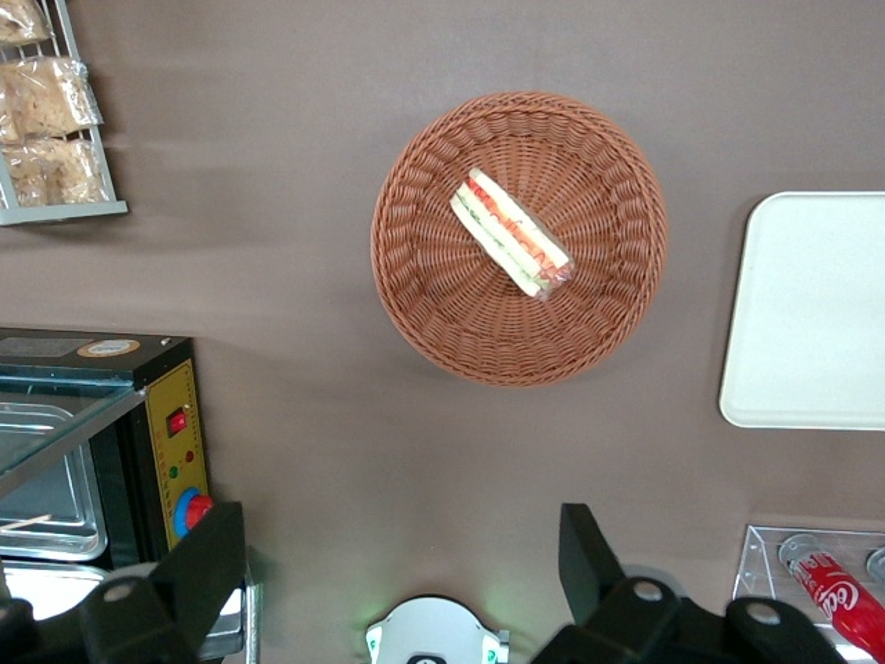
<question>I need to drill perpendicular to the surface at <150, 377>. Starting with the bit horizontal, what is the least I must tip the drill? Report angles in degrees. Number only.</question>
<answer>1</answer>
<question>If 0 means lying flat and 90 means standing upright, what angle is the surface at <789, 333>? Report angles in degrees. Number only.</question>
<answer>0</answer>
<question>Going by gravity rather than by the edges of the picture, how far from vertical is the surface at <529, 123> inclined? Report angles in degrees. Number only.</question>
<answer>25</answer>
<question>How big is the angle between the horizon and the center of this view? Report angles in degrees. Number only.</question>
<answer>73</answer>
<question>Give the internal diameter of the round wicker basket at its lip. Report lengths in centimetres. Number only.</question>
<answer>27.5</answer>
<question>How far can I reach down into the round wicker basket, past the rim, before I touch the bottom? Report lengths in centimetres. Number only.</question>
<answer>4.7</answer>
